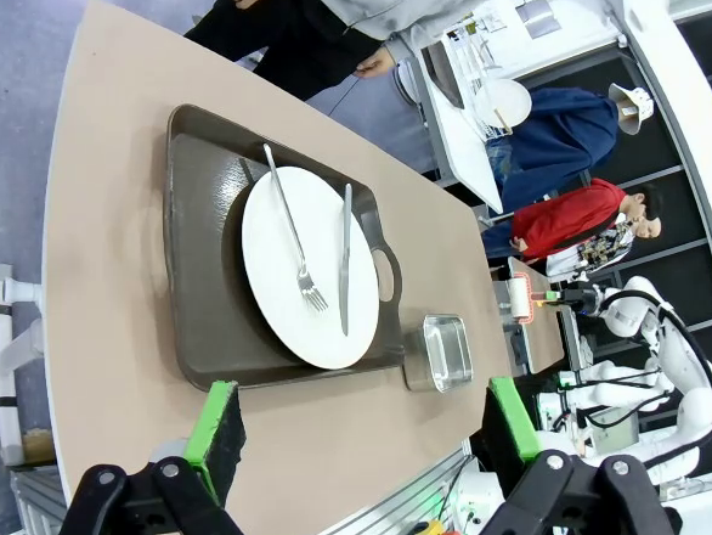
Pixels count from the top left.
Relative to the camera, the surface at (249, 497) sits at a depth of 37.7 cm.
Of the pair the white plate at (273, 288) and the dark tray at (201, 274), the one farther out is the white plate.
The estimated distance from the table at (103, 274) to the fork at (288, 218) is 24.1 cm.
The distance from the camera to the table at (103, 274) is 32.3 cm.
